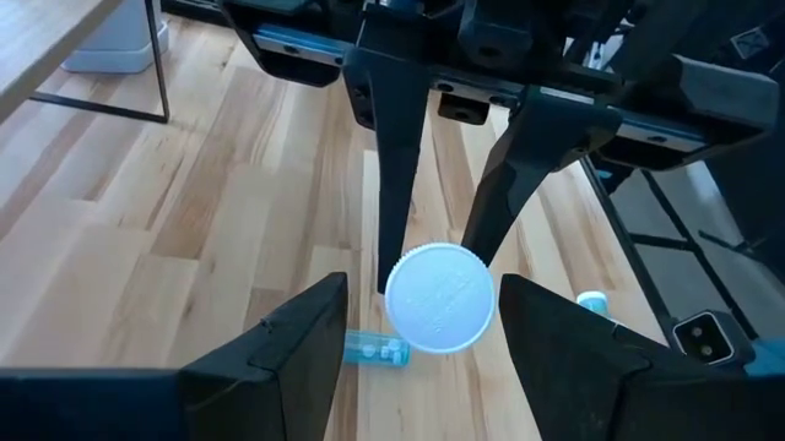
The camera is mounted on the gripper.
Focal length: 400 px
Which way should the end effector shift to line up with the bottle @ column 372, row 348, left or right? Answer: Left
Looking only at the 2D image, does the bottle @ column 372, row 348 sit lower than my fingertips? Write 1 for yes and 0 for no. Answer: 1
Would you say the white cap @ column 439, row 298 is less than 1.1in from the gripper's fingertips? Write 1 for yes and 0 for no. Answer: 1
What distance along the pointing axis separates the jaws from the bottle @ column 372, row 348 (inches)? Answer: Approximately 6.0in
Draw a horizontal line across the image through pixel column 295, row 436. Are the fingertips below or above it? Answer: Above
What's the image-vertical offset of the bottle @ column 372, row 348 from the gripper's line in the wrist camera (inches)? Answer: 5.3in down
